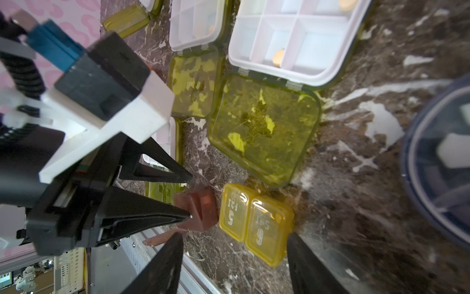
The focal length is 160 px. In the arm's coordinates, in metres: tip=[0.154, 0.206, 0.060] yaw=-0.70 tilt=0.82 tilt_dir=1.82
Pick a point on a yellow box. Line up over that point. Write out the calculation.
Yellow box: at (254, 224)
Spot straight below the gripper: (262, 222)
Gap right in the picture ~ -0.007 m
Gap up in the picture ~ -0.004 m
Picture right, in the arm's axes = (cos(yaw), sin(yaw)) = (cos(-0.70), sin(-0.70)) = (0.765, -0.644)
Picture up, in the arm's axes = (-sin(yaw), cos(yaw)) = (0.644, 0.765)
Move = gap right * picture right + gap up * picture up = -0.007 * (0.765, -0.644) + (-0.004) * (0.644, 0.765) = (-0.008, 0.001) m
New position = tip + move = (0.154, 0.206) + (-0.008, 0.001) = (0.146, 0.207) m
Distance to move = sqrt((-0.008)**2 + 0.001**2) = 0.008 m
Lined up already (within 0.02 m)? 0.008 < 0.02, so yes
